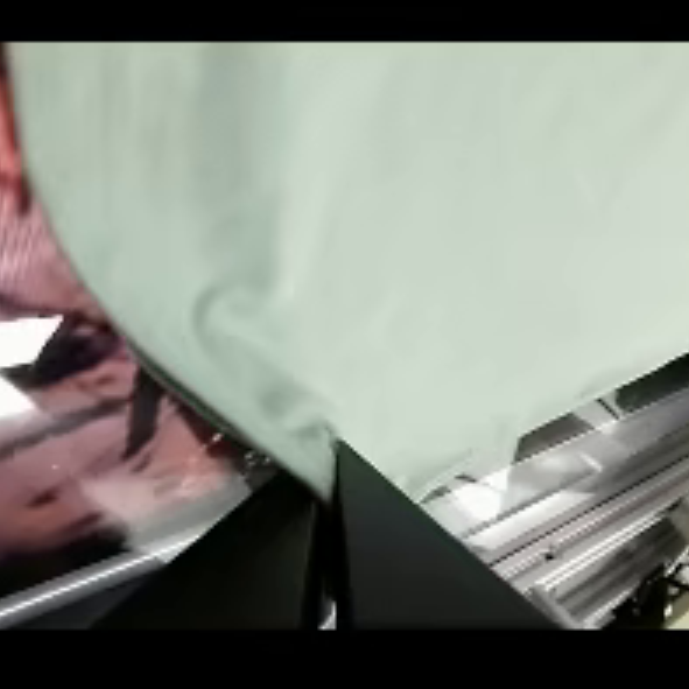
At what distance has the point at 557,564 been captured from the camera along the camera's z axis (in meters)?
0.46

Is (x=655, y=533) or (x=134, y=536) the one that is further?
(x=655, y=533)

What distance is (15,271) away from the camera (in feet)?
0.45

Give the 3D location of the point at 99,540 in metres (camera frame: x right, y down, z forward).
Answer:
(-0.057, 0.046, 0.196)

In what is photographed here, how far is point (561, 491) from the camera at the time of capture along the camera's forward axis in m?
0.39

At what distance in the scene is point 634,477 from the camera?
1.496 ft

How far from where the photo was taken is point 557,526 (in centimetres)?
42.5

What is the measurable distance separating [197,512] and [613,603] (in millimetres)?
467

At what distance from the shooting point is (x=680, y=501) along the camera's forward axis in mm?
527

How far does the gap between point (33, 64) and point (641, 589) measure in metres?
0.61

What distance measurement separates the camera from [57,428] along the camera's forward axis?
165 millimetres

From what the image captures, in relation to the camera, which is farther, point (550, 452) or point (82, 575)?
point (550, 452)

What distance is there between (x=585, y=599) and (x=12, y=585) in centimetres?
44.0

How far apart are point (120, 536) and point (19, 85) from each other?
117 mm

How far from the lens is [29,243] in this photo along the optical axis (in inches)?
5.29

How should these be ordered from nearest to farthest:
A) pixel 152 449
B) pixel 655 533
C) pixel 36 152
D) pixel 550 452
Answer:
1. pixel 36 152
2. pixel 152 449
3. pixel 550 452
4. pixel 655 533

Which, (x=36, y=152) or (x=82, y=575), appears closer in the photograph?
(x=36, y=152)

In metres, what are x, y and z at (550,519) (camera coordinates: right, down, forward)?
(0.100, 0.085, 0.410)

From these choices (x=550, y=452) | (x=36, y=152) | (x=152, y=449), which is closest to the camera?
(x=36, y=152)

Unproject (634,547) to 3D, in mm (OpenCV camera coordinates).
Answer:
(185, 129, 539)

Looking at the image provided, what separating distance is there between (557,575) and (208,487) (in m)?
0.31

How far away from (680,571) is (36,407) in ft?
1.98

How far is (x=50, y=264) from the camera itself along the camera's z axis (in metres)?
0.14
